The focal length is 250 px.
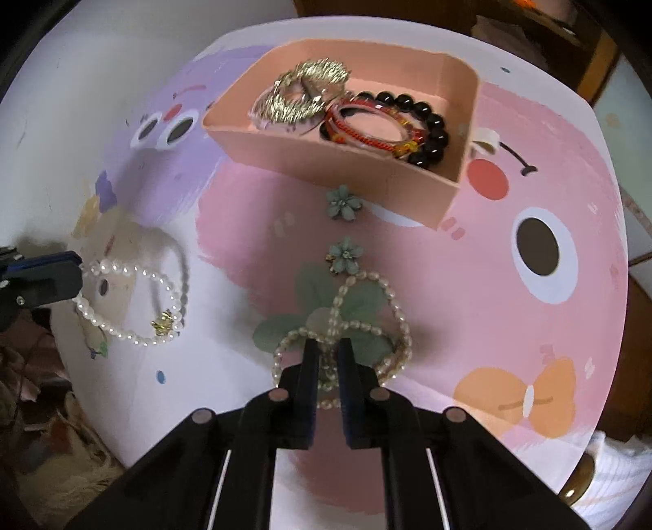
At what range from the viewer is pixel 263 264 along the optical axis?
0.154 metres

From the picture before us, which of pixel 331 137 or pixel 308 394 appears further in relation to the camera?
pixel 331 137

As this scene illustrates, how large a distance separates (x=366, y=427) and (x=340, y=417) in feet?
0.211

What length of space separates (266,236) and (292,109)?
0.318 ft

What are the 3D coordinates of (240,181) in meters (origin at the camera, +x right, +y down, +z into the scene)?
(-0.066, -0.076, 0.173)

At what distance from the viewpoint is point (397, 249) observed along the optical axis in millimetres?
140

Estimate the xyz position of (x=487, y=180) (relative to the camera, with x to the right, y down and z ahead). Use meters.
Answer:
(0.112, -0.070, 0.137)

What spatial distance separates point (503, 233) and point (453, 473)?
141 mm

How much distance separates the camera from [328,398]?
0.424 feet

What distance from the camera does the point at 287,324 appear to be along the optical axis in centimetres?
14.3

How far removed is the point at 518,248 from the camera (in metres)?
0.125

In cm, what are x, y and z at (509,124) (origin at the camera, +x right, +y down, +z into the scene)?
(16.1, -13.7, 14.1)

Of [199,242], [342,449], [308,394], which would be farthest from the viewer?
[199,242]

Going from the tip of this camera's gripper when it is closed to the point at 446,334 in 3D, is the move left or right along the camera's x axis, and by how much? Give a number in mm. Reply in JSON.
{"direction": "right", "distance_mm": 65}

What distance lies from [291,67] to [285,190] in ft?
0.467

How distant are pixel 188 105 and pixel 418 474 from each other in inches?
15.17

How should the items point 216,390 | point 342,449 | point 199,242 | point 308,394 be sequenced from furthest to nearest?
point 199,242
point 216,390
point 342,449
point 308,394

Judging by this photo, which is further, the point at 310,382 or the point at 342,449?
the point at 342,449

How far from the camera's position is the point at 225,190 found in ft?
0.571

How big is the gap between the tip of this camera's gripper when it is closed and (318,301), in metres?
0.029

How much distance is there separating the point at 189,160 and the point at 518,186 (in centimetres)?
28.2

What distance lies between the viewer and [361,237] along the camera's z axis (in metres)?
0.146

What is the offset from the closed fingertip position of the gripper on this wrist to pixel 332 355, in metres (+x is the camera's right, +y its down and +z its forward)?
(0.002, 0.004, 0.003)

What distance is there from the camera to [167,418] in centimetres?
14.3

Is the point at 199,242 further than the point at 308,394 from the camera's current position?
Yes

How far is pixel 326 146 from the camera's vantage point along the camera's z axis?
11.1 cm

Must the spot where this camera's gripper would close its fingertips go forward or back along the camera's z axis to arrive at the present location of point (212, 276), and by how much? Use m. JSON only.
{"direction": "forward", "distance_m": 0.030}
